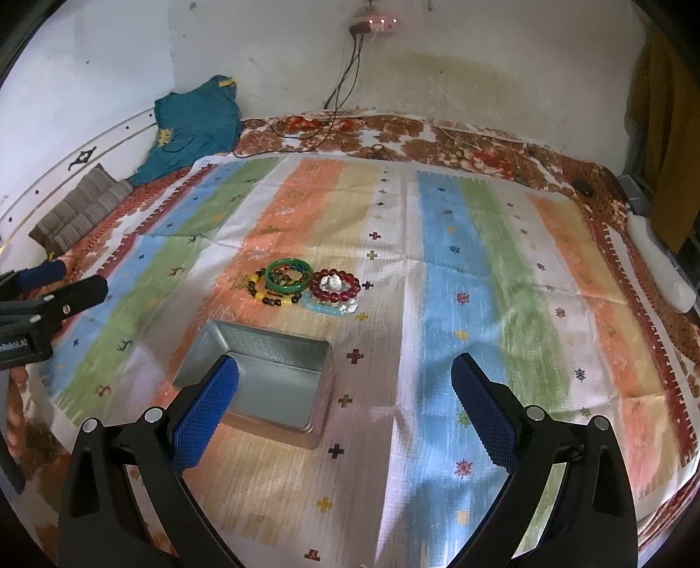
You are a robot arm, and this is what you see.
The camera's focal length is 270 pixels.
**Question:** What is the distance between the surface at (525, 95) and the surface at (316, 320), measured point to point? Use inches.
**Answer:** ~41.9 inches

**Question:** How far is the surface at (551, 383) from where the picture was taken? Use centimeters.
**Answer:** ~26.2 centimeters

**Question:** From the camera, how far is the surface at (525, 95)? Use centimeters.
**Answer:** ~64.1 centimeters

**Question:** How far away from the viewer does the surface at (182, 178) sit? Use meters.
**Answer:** ~0.703 meters

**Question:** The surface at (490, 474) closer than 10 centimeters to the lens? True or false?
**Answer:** false

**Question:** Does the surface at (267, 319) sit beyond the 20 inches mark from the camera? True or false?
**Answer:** false

